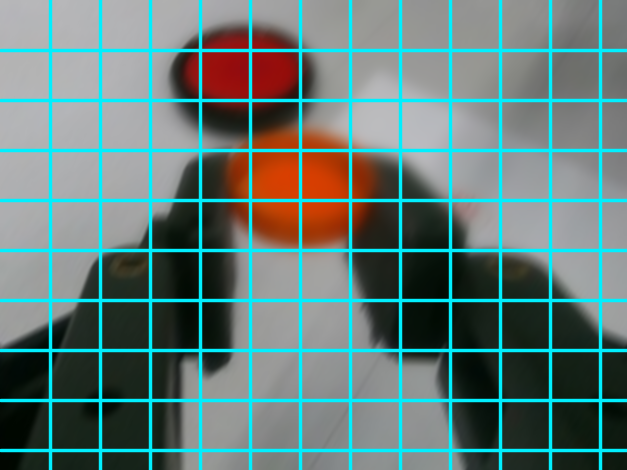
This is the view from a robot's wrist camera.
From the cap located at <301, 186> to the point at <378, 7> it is 24.6 cm.
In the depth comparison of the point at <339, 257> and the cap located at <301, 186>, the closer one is the cap located at <301, 186>.
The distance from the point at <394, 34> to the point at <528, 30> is 7.9 cm.
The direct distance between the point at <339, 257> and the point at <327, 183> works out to 10.6 cm.
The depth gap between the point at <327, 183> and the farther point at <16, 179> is 10.9 cm.
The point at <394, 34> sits 27.6 cm from the camera.
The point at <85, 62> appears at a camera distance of 23.9 cm.
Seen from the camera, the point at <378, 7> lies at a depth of 29.0 cm.
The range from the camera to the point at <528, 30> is 28.9 cm.
